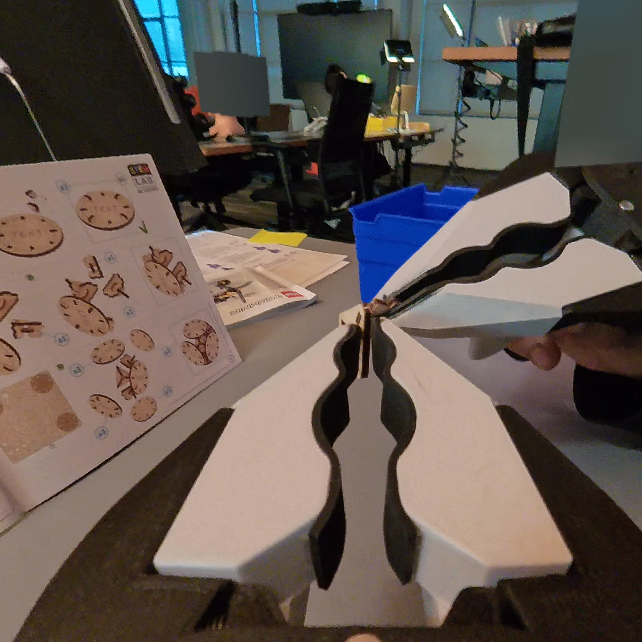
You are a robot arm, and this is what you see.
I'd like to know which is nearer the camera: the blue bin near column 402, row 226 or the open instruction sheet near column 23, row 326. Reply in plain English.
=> The blue bin near column 402, row 226 and the open instruction sheet near column 23, row 326 differ in depth, and the closer of them is the open instruction sheet.
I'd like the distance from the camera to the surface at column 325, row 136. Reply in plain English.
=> From the lens, the surface at column 325, row 136 is about 223.5 centimetres away.
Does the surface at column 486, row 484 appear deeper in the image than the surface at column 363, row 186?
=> no
